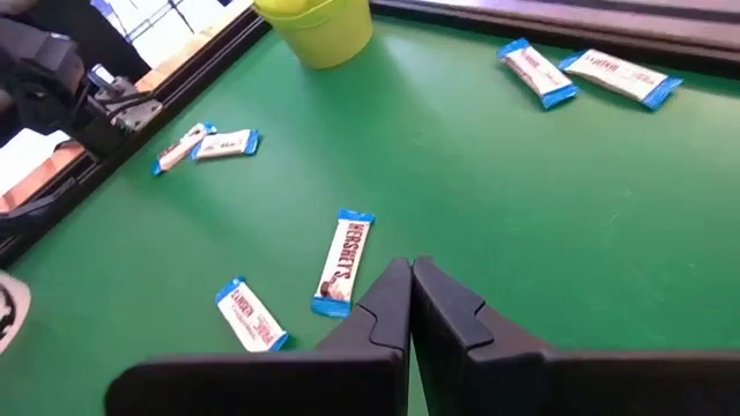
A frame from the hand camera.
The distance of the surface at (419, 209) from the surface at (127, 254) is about 32.9 centimeters.
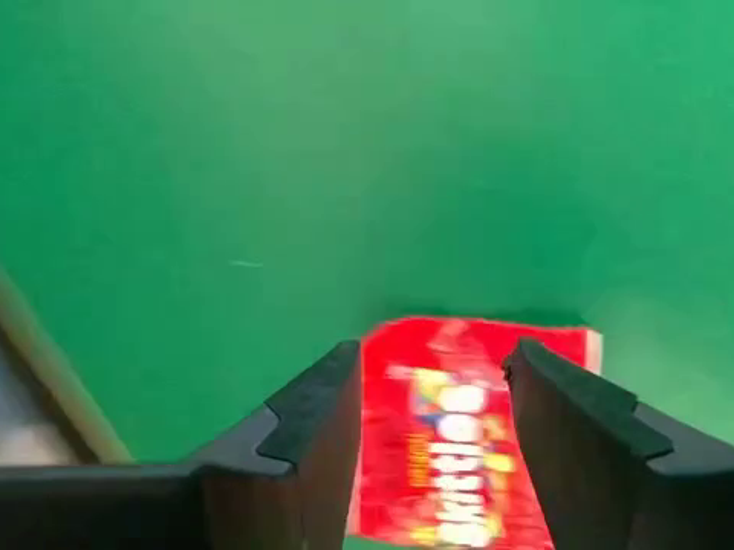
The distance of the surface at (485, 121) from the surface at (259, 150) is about 6.8 centimeters.
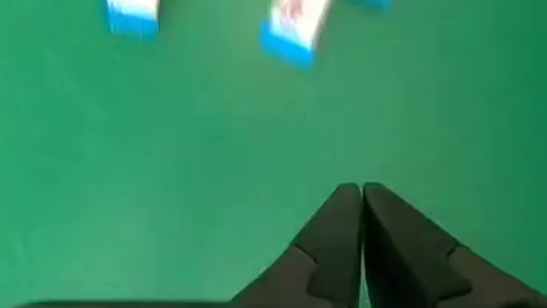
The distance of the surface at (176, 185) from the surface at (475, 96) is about 19.7 centimeters.
